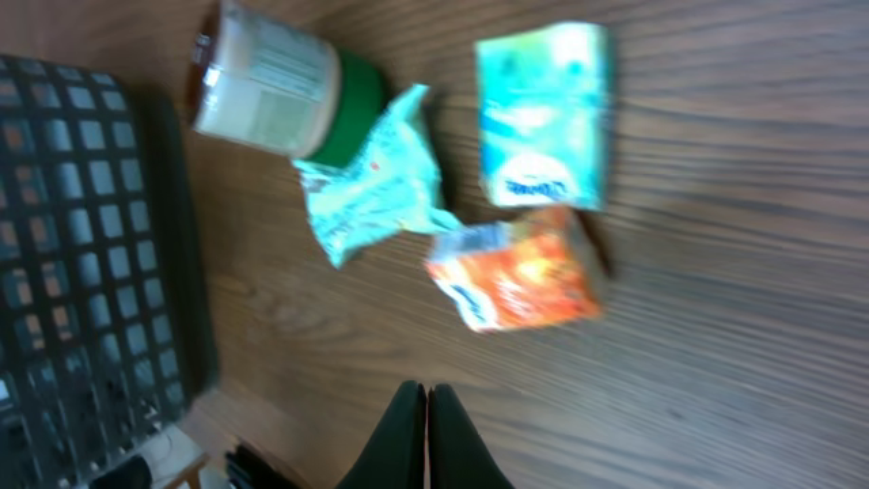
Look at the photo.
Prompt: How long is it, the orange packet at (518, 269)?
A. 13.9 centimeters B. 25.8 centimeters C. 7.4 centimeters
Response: C

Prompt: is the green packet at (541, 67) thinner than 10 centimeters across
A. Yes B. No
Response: A

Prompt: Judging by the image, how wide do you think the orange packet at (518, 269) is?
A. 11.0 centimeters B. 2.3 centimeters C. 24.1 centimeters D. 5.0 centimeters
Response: D

